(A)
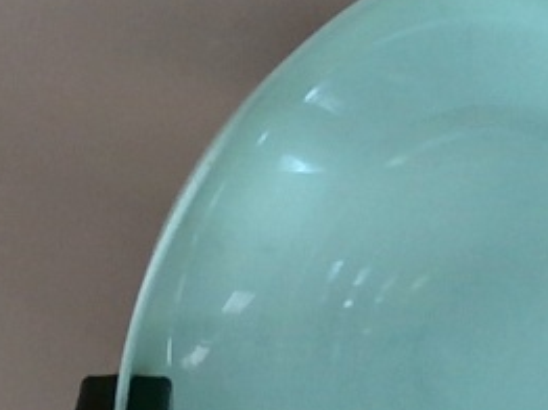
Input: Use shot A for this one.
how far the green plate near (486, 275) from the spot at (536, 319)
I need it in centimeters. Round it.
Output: 2
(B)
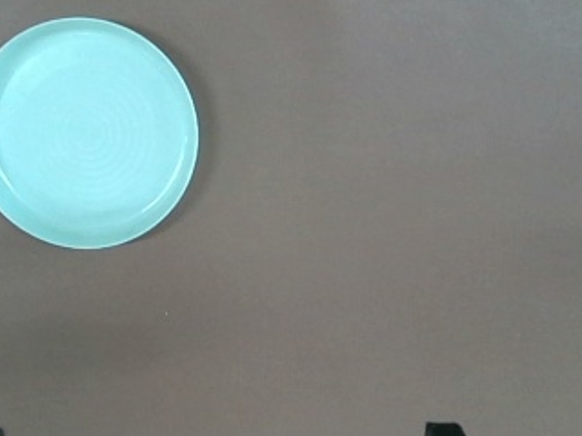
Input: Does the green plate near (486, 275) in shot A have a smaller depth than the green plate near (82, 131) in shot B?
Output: Yes.
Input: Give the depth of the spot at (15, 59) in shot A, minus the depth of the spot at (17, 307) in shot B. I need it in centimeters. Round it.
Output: -20
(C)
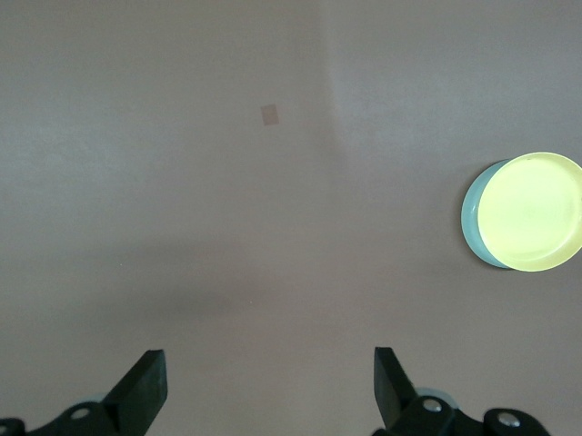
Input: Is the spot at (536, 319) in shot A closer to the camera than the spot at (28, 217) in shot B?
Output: Yes.
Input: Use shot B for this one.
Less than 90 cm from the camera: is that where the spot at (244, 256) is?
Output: Yes.
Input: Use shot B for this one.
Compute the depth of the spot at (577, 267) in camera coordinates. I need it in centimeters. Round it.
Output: 60
